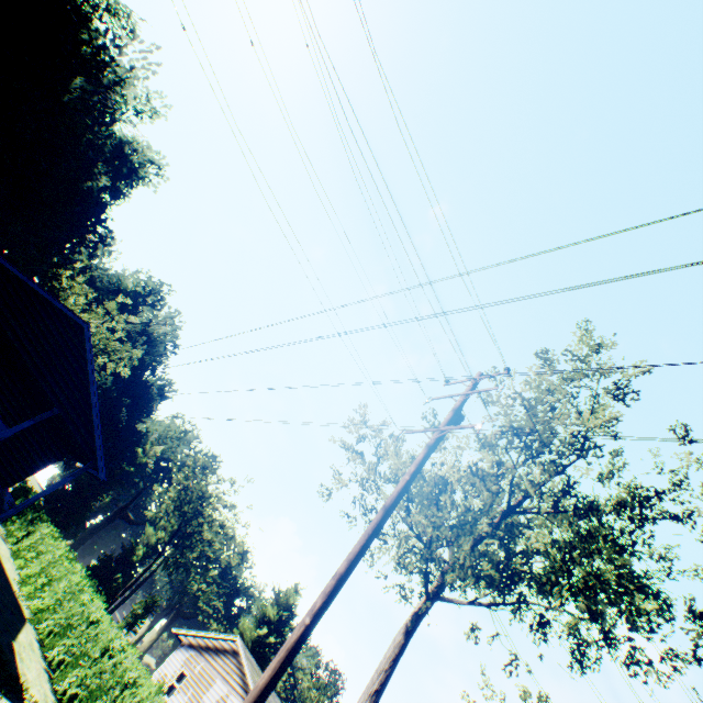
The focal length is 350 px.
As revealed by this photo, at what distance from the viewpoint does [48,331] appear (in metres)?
13.3

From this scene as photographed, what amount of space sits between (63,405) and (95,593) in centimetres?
1136

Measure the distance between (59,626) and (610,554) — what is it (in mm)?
24276

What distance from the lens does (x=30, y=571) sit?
21188 millimetres

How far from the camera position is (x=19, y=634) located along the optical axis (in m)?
13.5

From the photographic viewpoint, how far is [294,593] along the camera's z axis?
63938mm

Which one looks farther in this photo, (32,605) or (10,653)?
(32,605)

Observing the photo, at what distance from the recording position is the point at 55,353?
13406 millimetres

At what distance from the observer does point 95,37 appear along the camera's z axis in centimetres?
3934

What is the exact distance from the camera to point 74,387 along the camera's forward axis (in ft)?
45.0

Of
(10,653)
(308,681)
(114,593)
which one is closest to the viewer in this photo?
(10,653)

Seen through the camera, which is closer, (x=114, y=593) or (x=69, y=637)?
(x=69, y=637)

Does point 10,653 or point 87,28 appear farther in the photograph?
point 87,28

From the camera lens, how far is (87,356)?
13.7 metres

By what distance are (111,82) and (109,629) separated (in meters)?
53.3

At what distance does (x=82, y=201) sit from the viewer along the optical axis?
4553 centimetres

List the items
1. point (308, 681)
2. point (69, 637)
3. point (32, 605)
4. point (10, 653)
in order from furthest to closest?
point (308, 681)
point (32, 605)
point (69, 637)
point (10, 653)

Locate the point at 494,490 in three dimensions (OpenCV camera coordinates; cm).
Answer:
(487, 473, 1195)

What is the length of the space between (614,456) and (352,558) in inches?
580

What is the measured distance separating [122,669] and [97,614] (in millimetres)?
4479

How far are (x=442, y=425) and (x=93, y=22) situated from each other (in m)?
67.6

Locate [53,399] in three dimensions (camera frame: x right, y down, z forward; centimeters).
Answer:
(-1122, 180, 1322)

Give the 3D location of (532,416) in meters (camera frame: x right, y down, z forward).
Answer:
(6.98, 2.52, 13.57)
